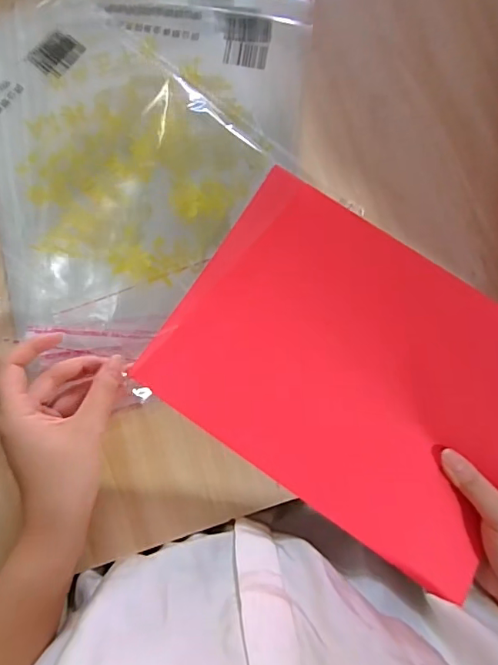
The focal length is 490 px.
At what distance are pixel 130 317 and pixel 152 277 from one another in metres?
0.039

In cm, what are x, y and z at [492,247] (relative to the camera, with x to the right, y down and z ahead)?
(21.7, -7.7, 43.6)

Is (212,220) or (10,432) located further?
(212,220)

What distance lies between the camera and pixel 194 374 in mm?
376

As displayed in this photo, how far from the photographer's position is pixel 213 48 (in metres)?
0.423

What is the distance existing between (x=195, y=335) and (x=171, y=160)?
16.0cm

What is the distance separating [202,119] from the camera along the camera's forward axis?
16.48 inches

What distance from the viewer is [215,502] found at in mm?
419

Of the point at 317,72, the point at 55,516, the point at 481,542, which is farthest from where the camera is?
the point at 317,72

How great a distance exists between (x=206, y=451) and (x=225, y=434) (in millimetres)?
46

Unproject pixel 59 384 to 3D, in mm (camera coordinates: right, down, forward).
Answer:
(-142, 38, 364)

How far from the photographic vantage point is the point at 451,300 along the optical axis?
37.3 cm

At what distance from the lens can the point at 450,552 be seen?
39.0cm

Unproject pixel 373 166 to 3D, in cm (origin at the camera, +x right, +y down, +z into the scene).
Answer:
(11.5, -15.3, 43.7)

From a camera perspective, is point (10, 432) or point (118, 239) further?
point (118, 239)

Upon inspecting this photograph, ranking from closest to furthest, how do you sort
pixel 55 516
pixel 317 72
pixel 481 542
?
1. pixel 55 516
2. pixel 481 542
3. pixel 317 72

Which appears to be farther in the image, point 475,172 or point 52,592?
point 475,172

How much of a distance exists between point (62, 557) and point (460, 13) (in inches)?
22.38

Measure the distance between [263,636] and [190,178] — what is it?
33.3 cm

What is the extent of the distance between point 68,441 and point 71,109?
28.7cm

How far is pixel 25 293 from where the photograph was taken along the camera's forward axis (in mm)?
408

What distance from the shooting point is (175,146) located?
1.360 feet

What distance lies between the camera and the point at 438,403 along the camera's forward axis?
0.394 m
